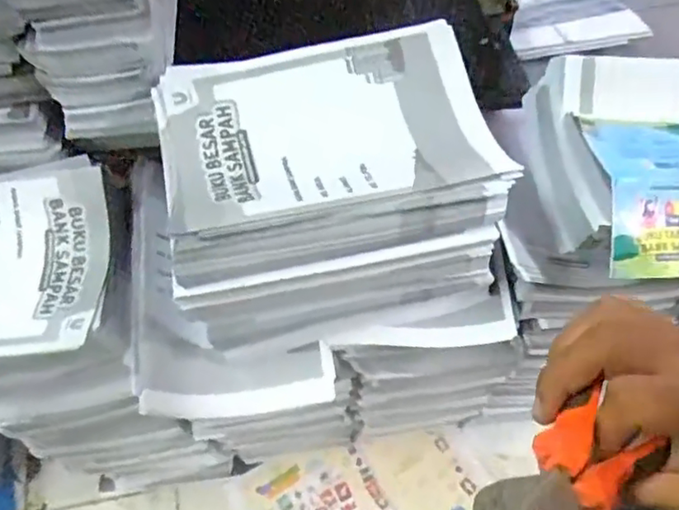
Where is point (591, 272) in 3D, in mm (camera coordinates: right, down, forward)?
(304, 22, 723)

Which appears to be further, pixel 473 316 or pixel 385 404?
pixel 385 404

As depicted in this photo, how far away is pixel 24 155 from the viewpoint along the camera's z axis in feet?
2.37

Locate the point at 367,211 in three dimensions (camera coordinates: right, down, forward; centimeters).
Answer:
(2.7, -4.1, 57.2)

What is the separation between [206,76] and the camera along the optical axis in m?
0.67

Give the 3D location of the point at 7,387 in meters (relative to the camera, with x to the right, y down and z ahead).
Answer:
(-0.407, 0.163, 0.744)

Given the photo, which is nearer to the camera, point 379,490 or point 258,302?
point 258,302

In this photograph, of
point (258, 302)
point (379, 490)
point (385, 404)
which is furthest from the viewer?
point (379, 490)

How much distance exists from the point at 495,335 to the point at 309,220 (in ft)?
0.95

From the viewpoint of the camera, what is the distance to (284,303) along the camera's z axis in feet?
2.10

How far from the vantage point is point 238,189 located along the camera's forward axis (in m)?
0.60

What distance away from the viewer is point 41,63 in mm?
639

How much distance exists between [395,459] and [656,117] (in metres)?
0.79

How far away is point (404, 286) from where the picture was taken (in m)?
0.65

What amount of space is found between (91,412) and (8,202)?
296 mm

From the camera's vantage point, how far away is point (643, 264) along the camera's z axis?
0.65m

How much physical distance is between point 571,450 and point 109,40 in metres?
0.59

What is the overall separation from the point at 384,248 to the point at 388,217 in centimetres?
3.3

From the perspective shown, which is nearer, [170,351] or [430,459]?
[170,351]

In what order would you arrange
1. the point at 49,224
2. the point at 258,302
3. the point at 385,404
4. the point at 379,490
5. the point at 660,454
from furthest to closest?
the point at 379,490
the point at 385,404
the point at 49,224
the point at 258,302
the point at 660,454

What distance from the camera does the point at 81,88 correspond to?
66.7cm

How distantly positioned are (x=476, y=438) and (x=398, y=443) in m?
0.17

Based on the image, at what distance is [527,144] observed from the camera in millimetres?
791
